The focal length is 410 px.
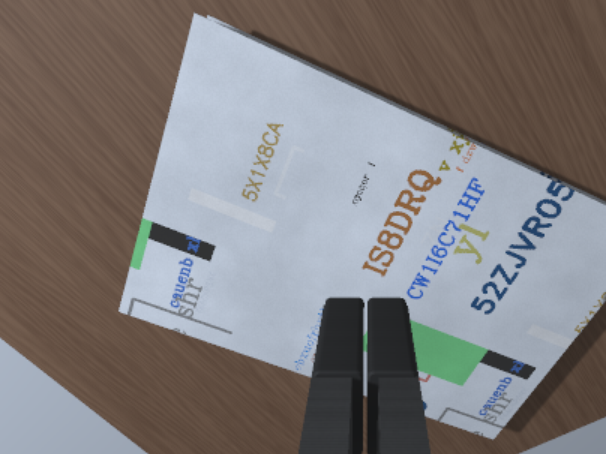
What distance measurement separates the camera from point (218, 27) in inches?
6.77

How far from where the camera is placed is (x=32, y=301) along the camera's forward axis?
0.268 meters

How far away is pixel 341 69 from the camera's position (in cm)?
18.4

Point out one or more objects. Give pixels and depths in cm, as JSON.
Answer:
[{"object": "book", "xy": [365, 221], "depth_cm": 19.7}]

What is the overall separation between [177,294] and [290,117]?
0.372ft

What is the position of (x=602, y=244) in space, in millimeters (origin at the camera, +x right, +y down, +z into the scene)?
(147, 9, 181)

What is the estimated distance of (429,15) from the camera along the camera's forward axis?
0.551ft

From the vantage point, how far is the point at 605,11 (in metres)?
0.154

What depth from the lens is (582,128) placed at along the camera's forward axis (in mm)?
174

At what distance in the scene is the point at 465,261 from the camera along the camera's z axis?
0.197 meters

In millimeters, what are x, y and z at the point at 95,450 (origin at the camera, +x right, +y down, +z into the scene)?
(-139, 154, 319)

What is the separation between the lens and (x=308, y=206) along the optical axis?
7.81 inches
